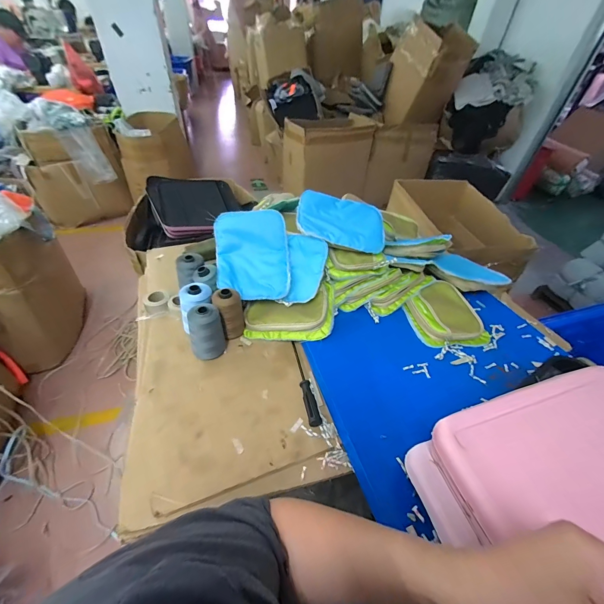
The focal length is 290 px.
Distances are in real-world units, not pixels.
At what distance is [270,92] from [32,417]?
2.585m

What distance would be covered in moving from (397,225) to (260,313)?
646 millimetres

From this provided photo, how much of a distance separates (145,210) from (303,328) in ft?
2.752

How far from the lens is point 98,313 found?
152.1 cm

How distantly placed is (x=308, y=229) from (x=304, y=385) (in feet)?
1.155

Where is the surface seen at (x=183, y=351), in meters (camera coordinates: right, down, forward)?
(-0.254, 0.106, 0.619)

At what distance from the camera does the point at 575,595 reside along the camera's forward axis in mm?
180

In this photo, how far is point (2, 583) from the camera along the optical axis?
2.350 feet

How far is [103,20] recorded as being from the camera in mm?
1811

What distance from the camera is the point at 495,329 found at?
0.703 m

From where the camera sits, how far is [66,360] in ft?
4.369

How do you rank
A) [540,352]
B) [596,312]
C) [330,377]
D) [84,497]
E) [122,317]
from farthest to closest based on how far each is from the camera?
[122,317] → [596,312] → [84,497] → [540,352] → [330,377]

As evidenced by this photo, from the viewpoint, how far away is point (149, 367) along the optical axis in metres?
0.580

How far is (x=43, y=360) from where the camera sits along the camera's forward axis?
125.4 centimetres

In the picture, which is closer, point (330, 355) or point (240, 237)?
point (330, 355)

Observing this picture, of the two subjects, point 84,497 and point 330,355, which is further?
point 84,497

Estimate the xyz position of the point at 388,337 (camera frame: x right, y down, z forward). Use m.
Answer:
(0.197, 0.080, 0.662)

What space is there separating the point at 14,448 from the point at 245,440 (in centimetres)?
103.7

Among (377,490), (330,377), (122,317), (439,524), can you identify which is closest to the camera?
(439,524)

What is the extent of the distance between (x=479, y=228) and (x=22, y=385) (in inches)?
83.56

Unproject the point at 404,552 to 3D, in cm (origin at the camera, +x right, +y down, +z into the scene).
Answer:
(8.5, 20.9, 24.1)

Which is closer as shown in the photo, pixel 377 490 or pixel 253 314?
pixel 377 490

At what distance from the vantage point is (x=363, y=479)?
17.85 inches
